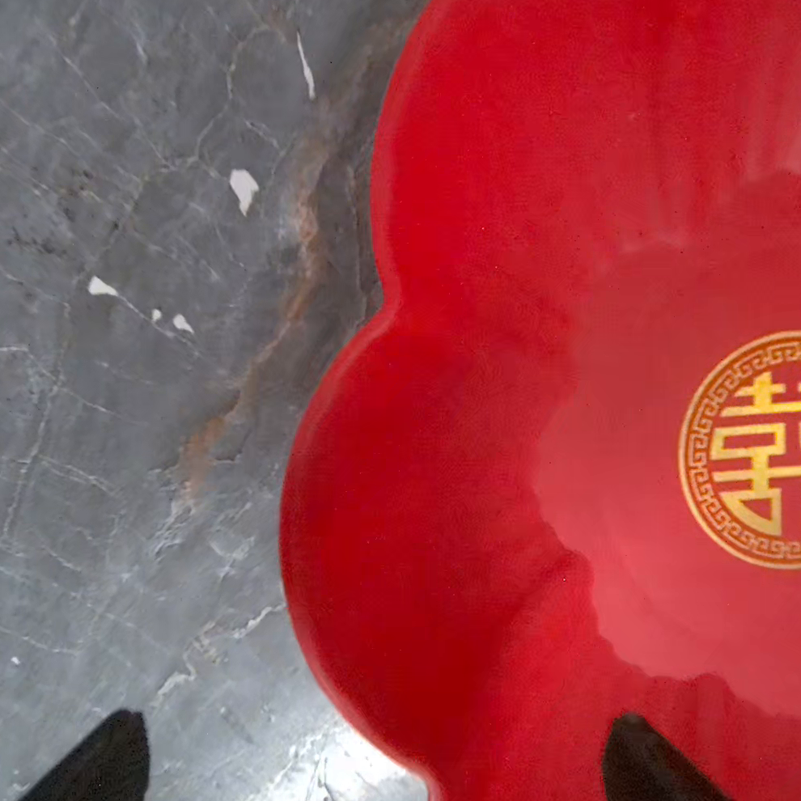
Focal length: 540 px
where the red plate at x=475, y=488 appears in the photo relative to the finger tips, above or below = above
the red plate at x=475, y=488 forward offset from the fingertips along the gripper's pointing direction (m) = 0.05
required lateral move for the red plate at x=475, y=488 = right
